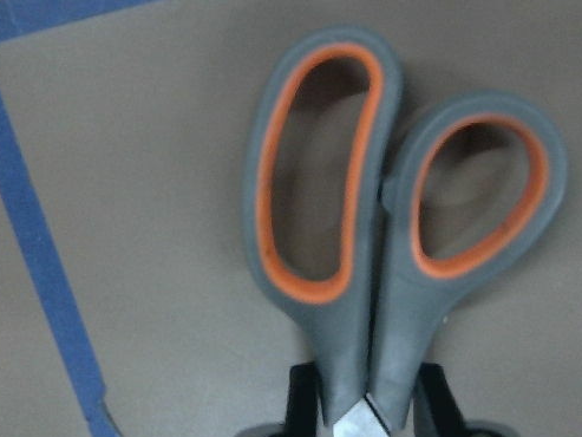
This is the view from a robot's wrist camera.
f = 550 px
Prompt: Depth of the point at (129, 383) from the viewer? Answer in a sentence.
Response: The camera sees the point at (129, 383) at a depth of 171 mm.

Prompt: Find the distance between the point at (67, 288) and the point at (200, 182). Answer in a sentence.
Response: The 3D distance between the point at (67, 288) and the point at (200, 182) comes to 51 mm.

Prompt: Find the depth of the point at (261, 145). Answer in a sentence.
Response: Relative to the camera, the point at (261, 145) sits at a depth of 141 mm.

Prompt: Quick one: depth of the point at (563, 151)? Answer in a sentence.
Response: Measured from the camera, the point at (563, 151) is 137 mm away.

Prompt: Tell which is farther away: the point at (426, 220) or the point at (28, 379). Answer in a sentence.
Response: Between the point at (426, 220) and the point at (28, 379), the greater distance from the camera belongs to the point at (28, 379).

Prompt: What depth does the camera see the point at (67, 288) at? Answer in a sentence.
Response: The z-distance from the camera to the point at (67, 288) is 164 mm.

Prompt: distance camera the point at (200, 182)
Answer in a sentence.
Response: Relative to the camera, the point at (200, 182) sits at a depth of 153 mm.

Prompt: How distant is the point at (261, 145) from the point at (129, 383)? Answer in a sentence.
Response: The distance from the point at (129, 383) to the point at (261, 145) is 85 mm.

